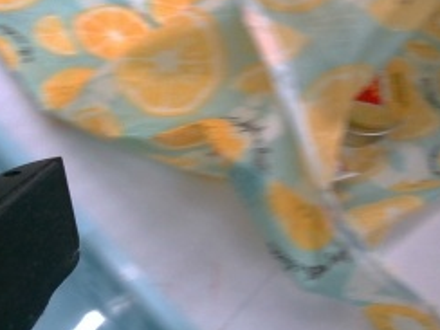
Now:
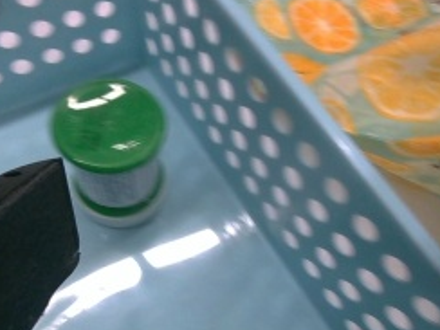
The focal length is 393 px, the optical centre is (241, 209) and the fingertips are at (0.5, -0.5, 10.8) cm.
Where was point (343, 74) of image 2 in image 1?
[99, 80]
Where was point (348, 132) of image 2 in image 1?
[115, 136]
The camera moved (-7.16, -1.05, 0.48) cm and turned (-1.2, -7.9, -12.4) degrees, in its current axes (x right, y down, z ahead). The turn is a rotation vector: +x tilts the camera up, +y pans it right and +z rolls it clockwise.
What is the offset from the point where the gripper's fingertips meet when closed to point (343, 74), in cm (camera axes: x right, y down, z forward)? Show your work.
Same point in image 1: (99, 80)
Lens distortion: small
Corrected for the turn = (99, 80) rotated by (1.2, 7.9, 12.4) degrees = (187, 54)
Shift in x = 187 - 343 = -156 px
Pixels from centre = 187 - 241 = -54 px
Depth = (focal length * move right - pixels from centre * move ahead) / shift = (393 * (-7.16) - (-54) * 0.48) / (-156) = (-2813.88 - (-25.92)) / (-156) = -2787.96 / (-156) = 17.9 cm
Right of the camera = (x - centre x) * depth / focal length = (343 - 241) * 17.9 / 393 = 4.6 cm
Down from the camera = (y - centre y) * depth / focal length = (74 - 209) * 17.9 / 393 = -6.1 cm
From the fingertips = (right, down, depth) - fingertips = (4.6, -6.1, 17.9) - (0.5, -0.5, 10.8) = (4.1, -5.6, 7.1) cm
Between the fingers? no
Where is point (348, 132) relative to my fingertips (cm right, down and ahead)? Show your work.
Same point in image 1: (115, 136)
Lens distortion: small
Corrected for the turn = (115, 136) rotated by (1.2, 7.9, 12.4) degrees = (190, 111)
Shift in x = 190 - 348 = -158 px
Pixels from centre = 190 - 241 = -51 px
Depth = (focal length * move right - pixels from centre * move ahead) / shift = (393 * (-7.16) - (-51) * 0.48) / (-158) = (-2813.88 - (-24.48)) / (-158) = -2789.4 / (-158) = 17.7 cm
Right of the camera = (x - centre x) * depth / focal length = (348 - 241) * 17.7 / 393 = 4.8 cm
Down from the camera = (y - centre y) * depth / focal length = (132 - 209) * 17.7 / 393 = -3.5 cm
From the fingertips = (right, down, depth) - fingertips = (4.8, -3.5, 17.7) - (0.5, -0.5, 10.8) = (4.3, -3.0, 6.9) cm
Between the fingers? no
